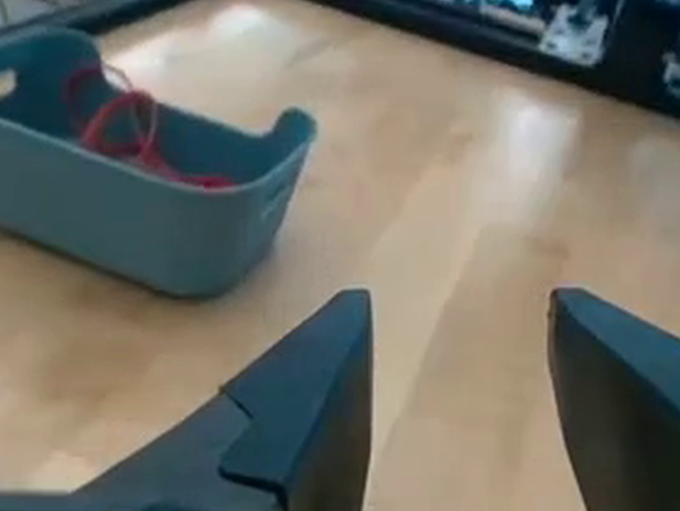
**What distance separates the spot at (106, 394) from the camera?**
11.3 inches

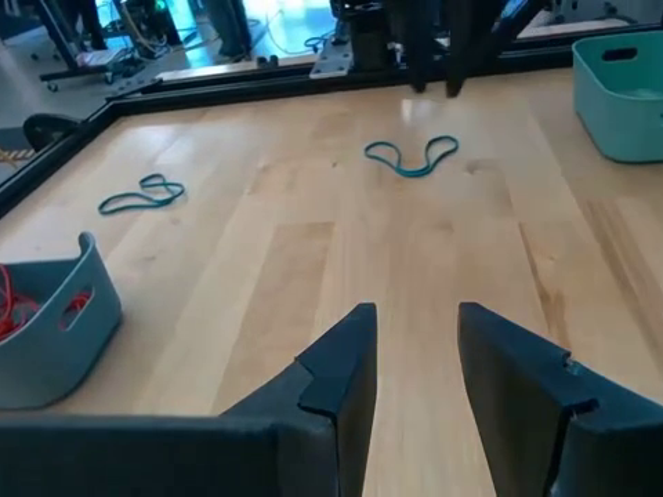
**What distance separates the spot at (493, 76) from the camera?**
21.1 inches

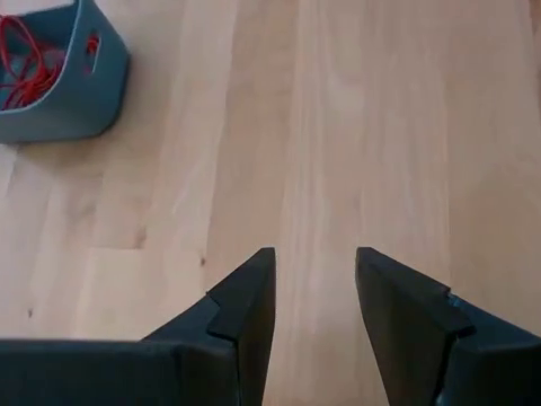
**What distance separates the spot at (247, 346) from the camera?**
2.6 inches

